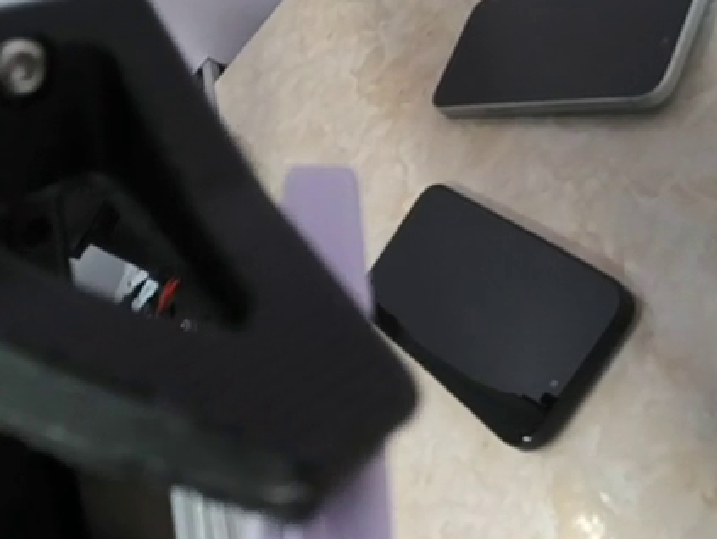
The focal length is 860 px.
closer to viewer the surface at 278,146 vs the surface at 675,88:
The surface at 675,88
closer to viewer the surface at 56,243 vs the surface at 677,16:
The surface at 56,243
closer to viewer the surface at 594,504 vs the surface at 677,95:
The surface at 594,504
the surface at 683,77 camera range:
33.0 centimeters
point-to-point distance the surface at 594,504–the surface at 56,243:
21.0 centimeters
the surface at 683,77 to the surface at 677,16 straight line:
2.5 centimeters
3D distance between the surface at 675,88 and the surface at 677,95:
0.4 centimeters
